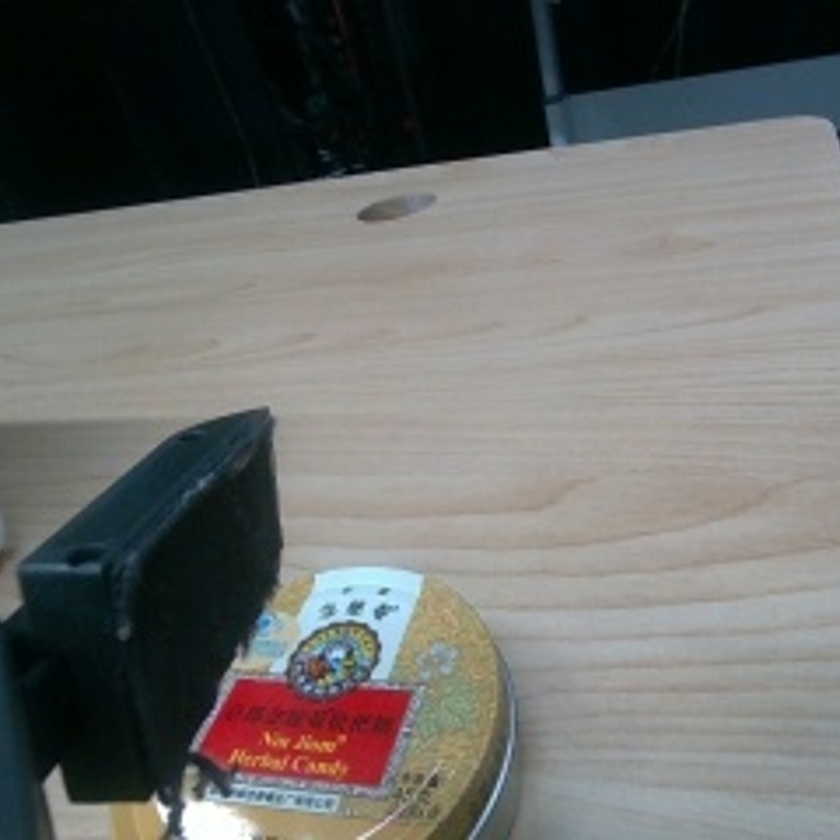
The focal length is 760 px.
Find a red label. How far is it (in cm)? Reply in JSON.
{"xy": [281, 736], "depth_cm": 13.2}
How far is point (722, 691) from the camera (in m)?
0.150
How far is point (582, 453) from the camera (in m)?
0.223
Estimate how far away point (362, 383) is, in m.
0.285
